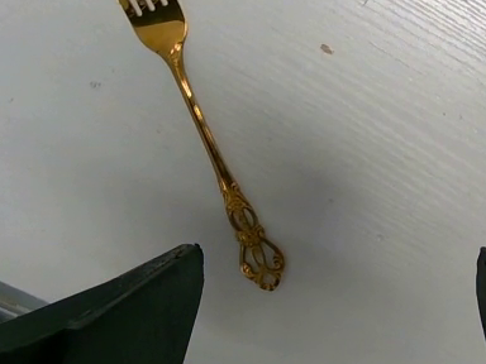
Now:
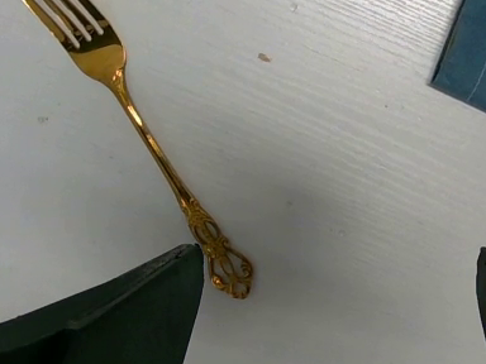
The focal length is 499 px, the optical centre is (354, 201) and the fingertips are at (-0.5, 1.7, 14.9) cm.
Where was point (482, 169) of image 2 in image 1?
out of view
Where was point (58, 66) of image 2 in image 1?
[118, 34]
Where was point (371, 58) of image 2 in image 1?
[436, 63]
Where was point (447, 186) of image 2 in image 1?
out of view
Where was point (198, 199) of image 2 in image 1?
[239, 184]
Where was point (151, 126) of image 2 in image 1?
[202, 105]
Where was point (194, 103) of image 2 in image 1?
[249, 86]
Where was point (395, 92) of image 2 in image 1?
[455, 101]
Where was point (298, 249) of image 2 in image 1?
[333, 247]
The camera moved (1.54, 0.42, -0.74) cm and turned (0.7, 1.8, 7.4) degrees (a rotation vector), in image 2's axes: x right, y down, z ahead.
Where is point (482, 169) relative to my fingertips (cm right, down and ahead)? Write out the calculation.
Match in image 1: out of view, so can't triangulate
Depth by eye ≈ 28.3 cm
Right of the camera = (x - centre x) * depth / focal length = (482 - 354) * 28.3 / 499 = 7.3 cm
Down from the camera = (y - centre y) * depth / focal length = (169 - 201) * 28.3 / 499 = -1.8 cm
From the fingertips = (right, down, depth) - fingertips = (7.3, -1.8, 28.3) - (-0.5, 1.7, 14.9) = (7.8, -3.5, 13.4) cm
Would the fingertips close on that exact spot? no
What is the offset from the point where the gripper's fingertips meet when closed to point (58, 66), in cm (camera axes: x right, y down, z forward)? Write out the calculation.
Match in image 1: (118, 34)
Lens distortion: small
With the camera's turn undone = (118, 34) rotated by (-0.7, -1.8, -7.4) degrees = (80, 71)
Disparity in x = 80 - 58 = 22 px
Pixels from centre = 80 - 354 = -274 px
Depth = (focal length * move right - pixels from centre * move ahead) / disparity = (499 * 1.54 - (-274) * (-0.74)) / 22 = (768.46 - 202.76) / 22 = 565.7 / 22 = 25.7 cm
Right of the camera ≈ -15.5 cm
Down from the camera ≈ -7.1 cm
From the fingertips = (right, down, depth) - fingertips = (-15.5, -7.1, 25.7) - (-0.5, 1.7, 14.9) = (-15.0, -8.8, 10.8) cm
Would the fingertips close on that exact spot? no
